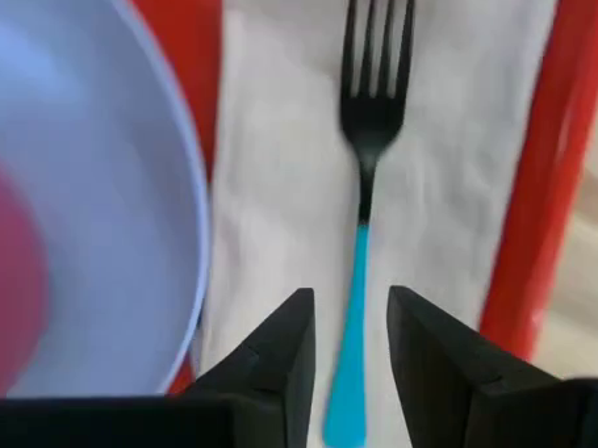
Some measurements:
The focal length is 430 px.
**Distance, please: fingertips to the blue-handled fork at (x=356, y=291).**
It's 7.6 centimeters.

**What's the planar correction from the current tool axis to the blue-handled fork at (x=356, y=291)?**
It's 0.9 centimeters to the right and 3.3 centimeters down.

